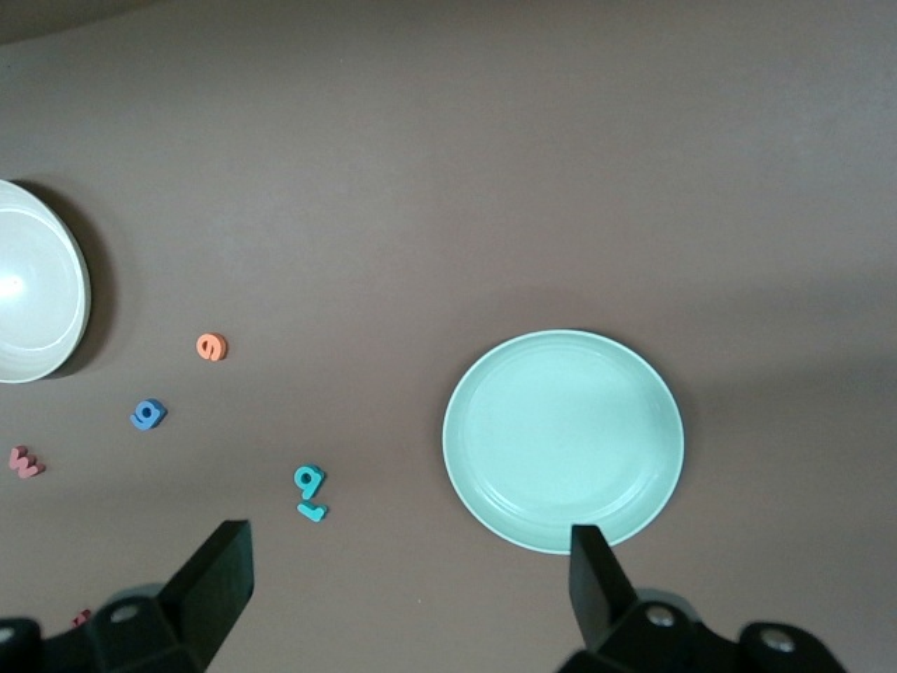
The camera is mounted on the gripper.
Input: gripper pushed 58 cm where it points... still short of the plate located at x=562, y=431? Reply YES or NO.
Output: NO
Input: In this picture, the plate located at x=562, y=431 is left of the gripper or right?
Output: right
